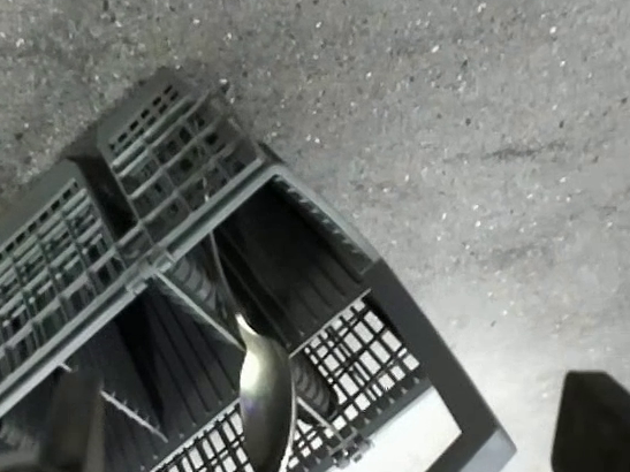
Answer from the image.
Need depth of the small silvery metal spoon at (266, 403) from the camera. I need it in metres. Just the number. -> 0.312
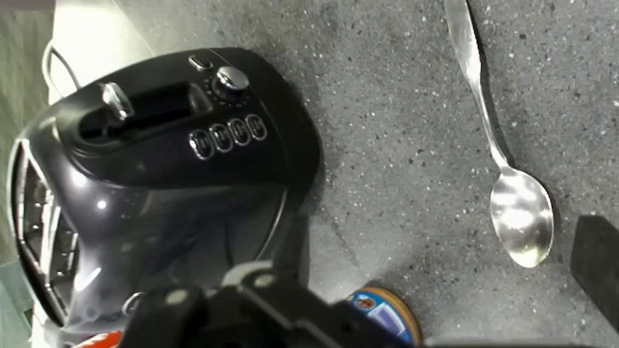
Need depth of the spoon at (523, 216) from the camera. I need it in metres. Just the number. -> 0.285
